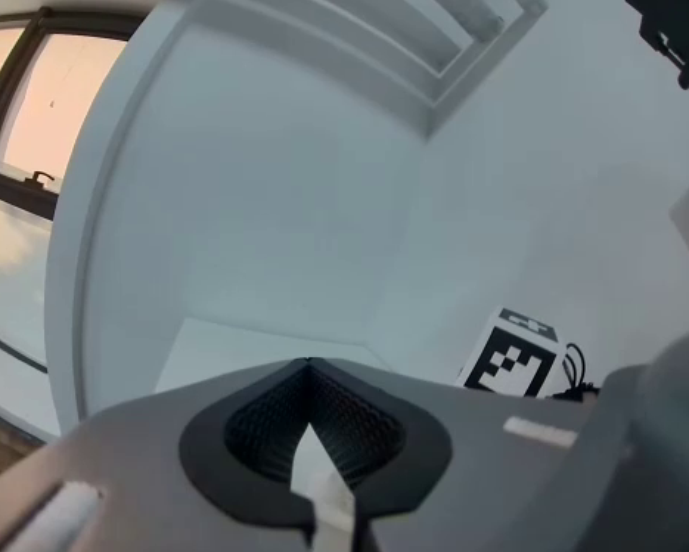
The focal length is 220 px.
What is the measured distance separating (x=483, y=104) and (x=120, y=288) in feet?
4.069

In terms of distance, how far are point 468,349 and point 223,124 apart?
84.9cm

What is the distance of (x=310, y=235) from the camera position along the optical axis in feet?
2.117

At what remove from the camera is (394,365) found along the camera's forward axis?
0.683 meters

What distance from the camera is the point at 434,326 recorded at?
607mm

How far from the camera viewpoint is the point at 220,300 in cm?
56.7

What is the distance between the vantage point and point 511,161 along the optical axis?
1.602 feet

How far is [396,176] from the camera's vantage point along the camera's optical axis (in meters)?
0.739

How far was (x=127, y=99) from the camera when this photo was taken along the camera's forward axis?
29.5 cm

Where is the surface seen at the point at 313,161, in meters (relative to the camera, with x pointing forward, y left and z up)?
(0.597, 0.085, 0.336)

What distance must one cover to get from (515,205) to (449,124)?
1.420 feet

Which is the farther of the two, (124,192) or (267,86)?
(267,86)

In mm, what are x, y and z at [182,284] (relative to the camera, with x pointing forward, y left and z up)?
(508, 435, -30)

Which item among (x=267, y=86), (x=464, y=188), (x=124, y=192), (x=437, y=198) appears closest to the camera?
(x=124, y=192)

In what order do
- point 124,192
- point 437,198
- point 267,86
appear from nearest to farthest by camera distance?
point 124,192 → point 267,86 → point 437,198

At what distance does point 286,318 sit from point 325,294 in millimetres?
143

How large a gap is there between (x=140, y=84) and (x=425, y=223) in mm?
941

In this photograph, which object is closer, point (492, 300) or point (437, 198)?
point (492, 300)

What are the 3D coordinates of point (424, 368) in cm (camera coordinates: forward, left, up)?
(59.8, -22.4, -25.7)

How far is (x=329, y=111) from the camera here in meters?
0.581

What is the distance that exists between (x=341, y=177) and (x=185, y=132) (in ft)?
1.540

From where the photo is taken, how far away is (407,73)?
0.674m
